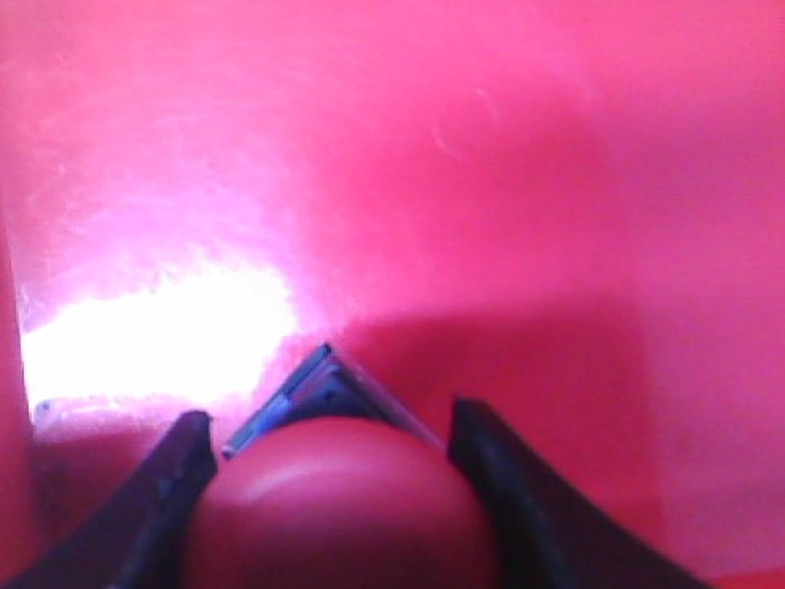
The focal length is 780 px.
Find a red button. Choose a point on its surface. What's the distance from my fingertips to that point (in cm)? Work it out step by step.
Where the fingertips would meet: at (346, 468), depth ≈ 11.7 cm
Red button: at (339, 535), depth ≈ 8.7 cm
Ahead = object depth - fingertip depth = 8.7 - 11.7 = -3.0 cm
Right of the fingertips ≈ -0.1 cm
Down from the fingertips ≈ -0.1 cm
Total distance = √(ahead² + right² + down²) = √((-3.0)² + (-0.1)² + (-0.1)²) = 3.0 cm
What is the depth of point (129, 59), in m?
0.189
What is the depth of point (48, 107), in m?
0.189
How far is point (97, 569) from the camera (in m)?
0.074
